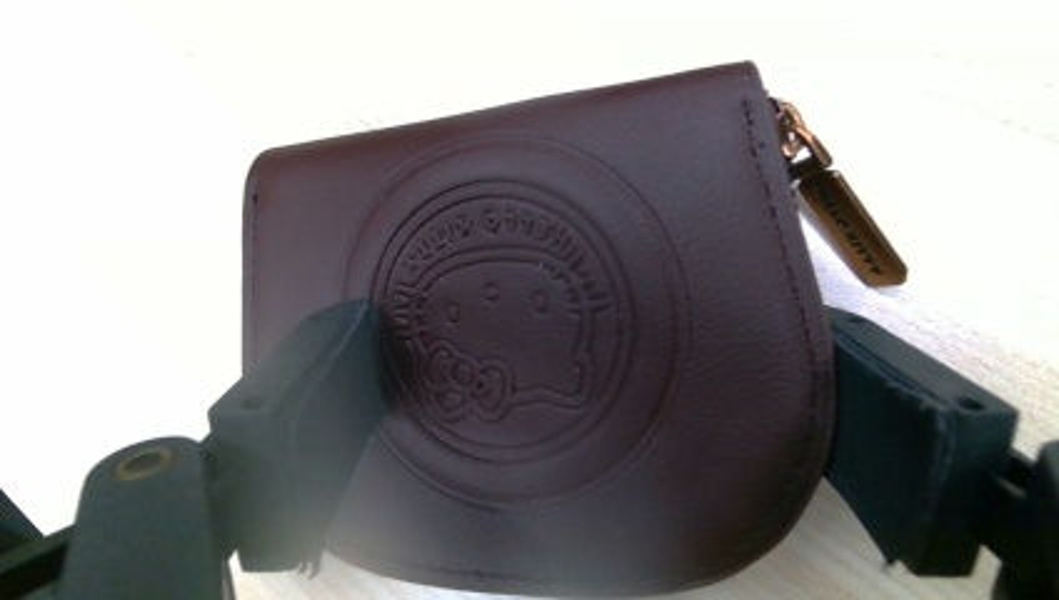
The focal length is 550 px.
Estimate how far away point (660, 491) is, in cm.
8.9
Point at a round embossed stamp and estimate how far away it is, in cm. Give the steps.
Pixel: (513, 258)
Endpoints: (475, 138), (566, 492)
Apparent span = √((566 − 475)² + (492 − 138)²) = 366 px
Physical span ≈ 6.3 cm
Depth = focal length × physical span / apparent span = 550 × 6.3 / 366 = 9.5 cm
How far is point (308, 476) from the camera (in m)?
0.069
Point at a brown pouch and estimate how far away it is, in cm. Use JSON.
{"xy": [560, 231], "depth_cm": 9.0}
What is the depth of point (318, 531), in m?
0.073
